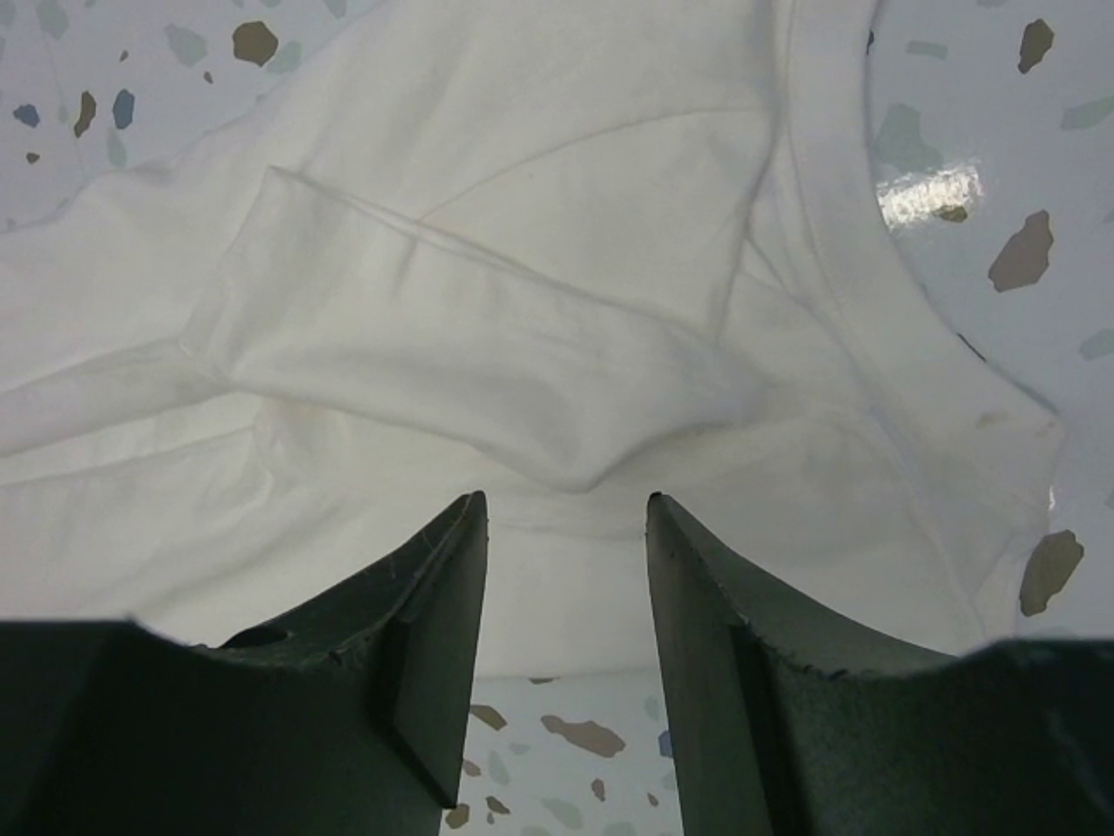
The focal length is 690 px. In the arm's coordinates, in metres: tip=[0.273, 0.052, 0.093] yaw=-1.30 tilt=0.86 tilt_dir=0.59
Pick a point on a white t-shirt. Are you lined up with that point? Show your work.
White t-shirt: pixel (550, 256)
Where the gripper would land if lowered vertically: (651, 465)
Offset right in the image ~ -0.034 m
Offset up in the image ~ 0.069 m
Image right, in the arm's axes = (cos(yaw), sin(yaw)) = (cos(-1.30), sin(-1.30)) = (0.267, -0.964)
Image up, in the arm's axes = (-sin(yaw), cos(yaw)) = (0.964, 0.267)
Move = offset right * image right + offset up * image up = -0.034 * (0.267, -0.964) + 0.069 * (0.964, 0.267) = (0.057, 0.051) m
Target = tip + move = (0.273, 0.052) + (0.057, 0.051) = (0.330, 0.103) m
Length of the move = sqrt(0.057**2 + 0.051**2) = 0.076 m
Lined up (within 0.02 m)? 0.076 >= 0.02, so no
